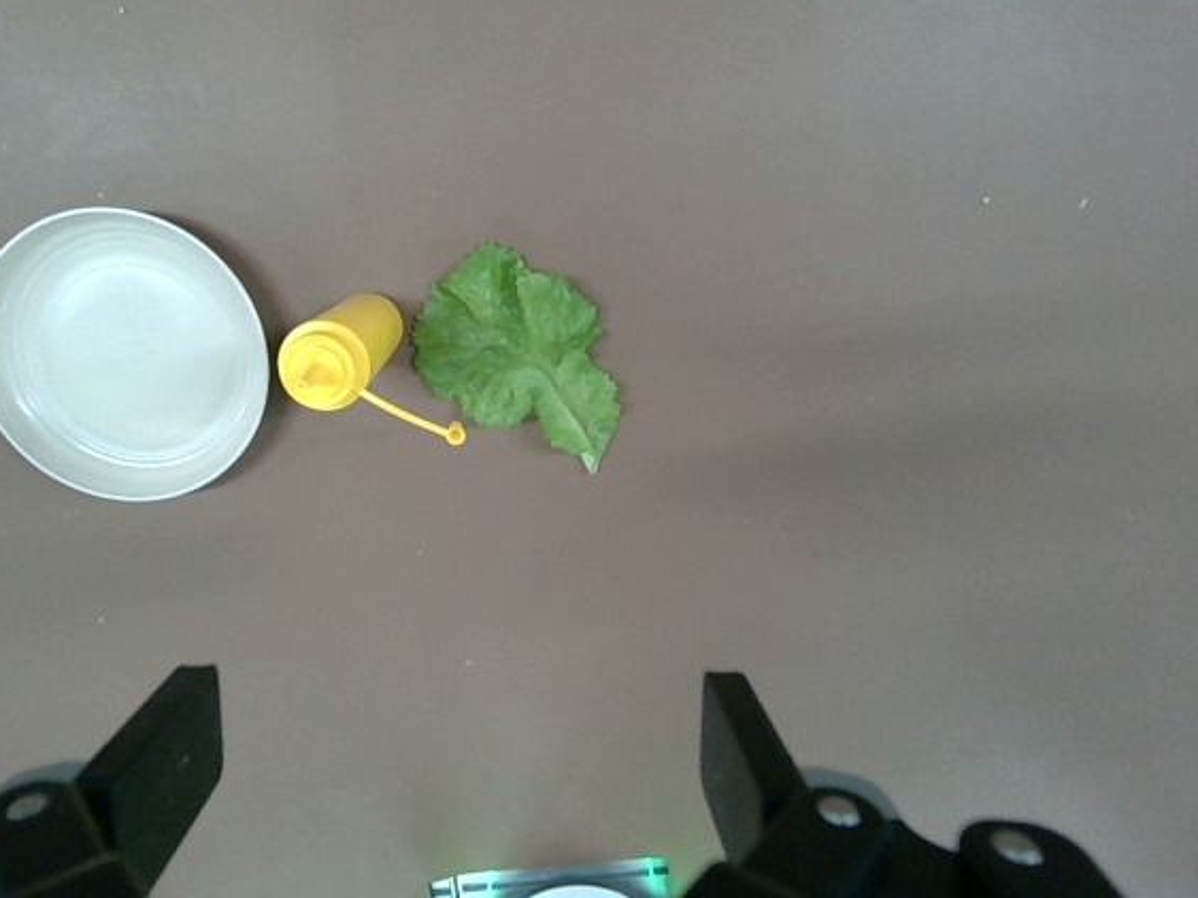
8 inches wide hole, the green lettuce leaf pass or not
Yep

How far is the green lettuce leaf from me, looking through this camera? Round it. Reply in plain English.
I'd estimate 22 inches.

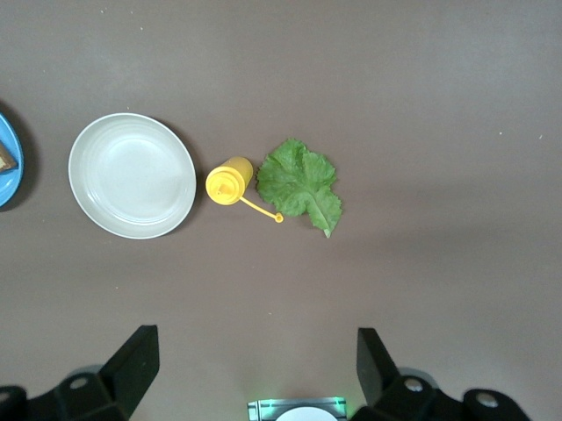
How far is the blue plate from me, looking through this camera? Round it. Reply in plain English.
I'd estimate 21 inches.

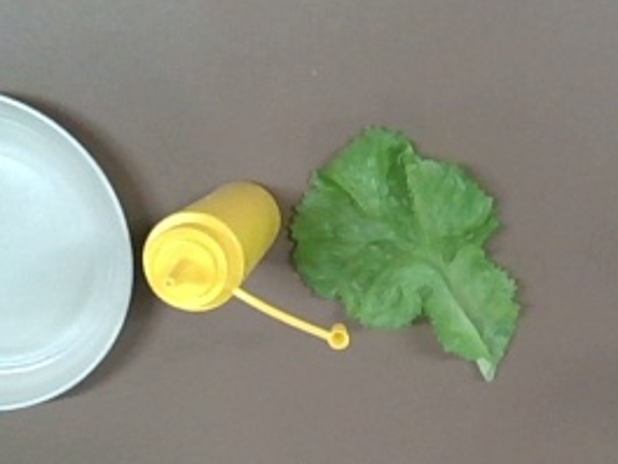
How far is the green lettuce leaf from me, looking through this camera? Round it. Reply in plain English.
I'd estimate 21 inches.

